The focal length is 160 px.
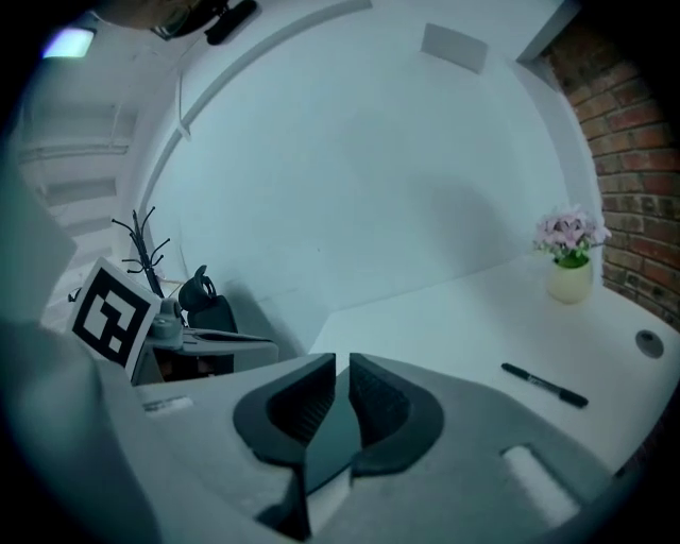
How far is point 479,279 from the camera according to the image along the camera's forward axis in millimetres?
433

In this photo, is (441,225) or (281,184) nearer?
(441,225)

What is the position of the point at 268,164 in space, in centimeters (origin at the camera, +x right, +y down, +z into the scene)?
(-30.7, -44.9, 57.4)

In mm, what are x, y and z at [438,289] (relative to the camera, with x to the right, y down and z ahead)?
(334, 67, 501)

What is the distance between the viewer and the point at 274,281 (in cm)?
71.6

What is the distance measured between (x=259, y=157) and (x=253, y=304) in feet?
2.38

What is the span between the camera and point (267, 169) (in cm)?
58.1

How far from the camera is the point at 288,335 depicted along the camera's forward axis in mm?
791

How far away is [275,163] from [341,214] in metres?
0.36

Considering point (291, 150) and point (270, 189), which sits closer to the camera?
point (291, 150)

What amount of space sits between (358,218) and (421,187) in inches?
9.36

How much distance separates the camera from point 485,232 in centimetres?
44.0

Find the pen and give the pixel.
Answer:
(543,386)

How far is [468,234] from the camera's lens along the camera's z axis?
0.46 m

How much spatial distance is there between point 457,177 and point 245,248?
3.023 feet

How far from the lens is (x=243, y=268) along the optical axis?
29.58 inches

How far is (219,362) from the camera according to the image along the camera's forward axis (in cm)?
10.6

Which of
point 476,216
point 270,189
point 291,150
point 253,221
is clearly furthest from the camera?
point 253,221
